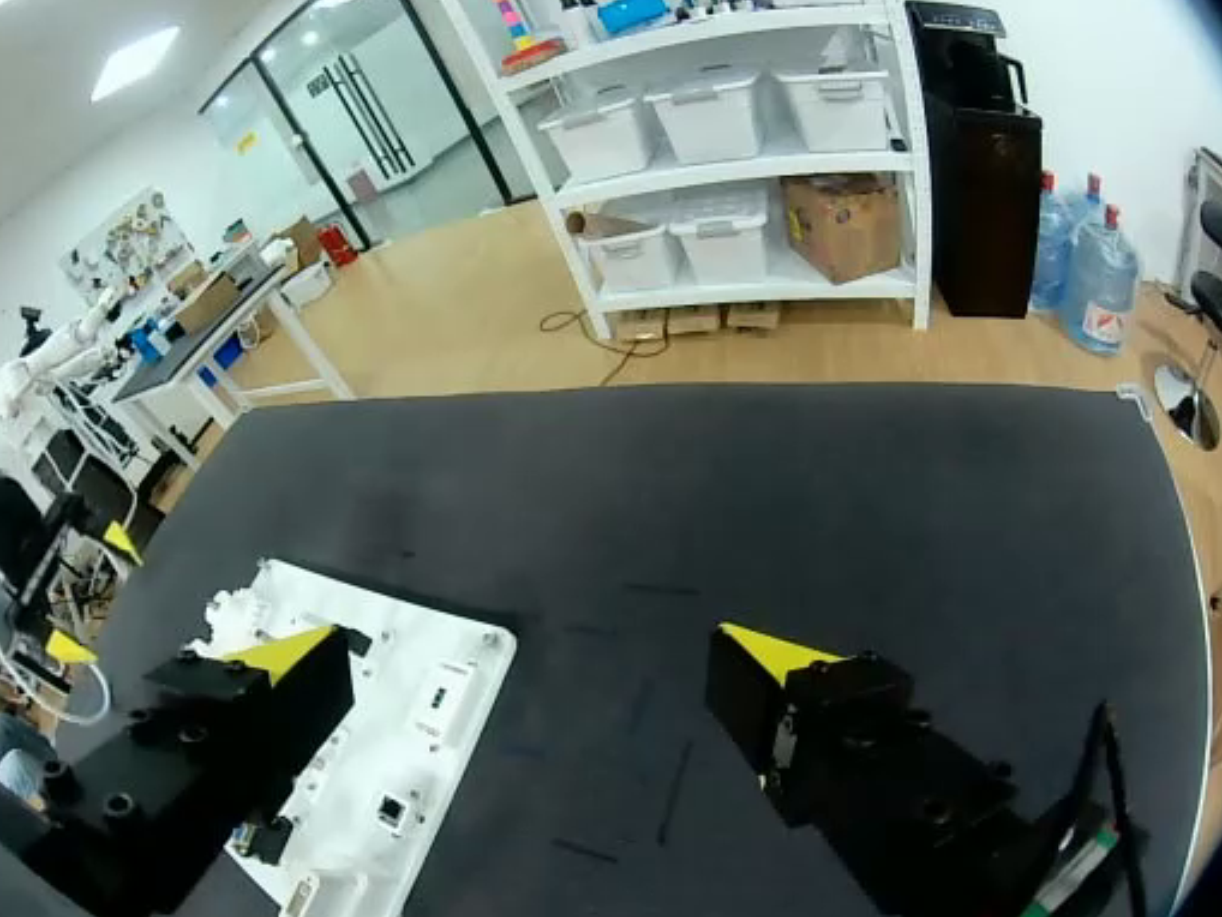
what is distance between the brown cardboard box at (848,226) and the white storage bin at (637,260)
~65.5 cm
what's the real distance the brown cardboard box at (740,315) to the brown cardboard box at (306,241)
~329.5 cm
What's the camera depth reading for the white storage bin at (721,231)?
~127.6 cm
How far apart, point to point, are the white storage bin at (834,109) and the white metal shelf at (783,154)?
~19.5 cm
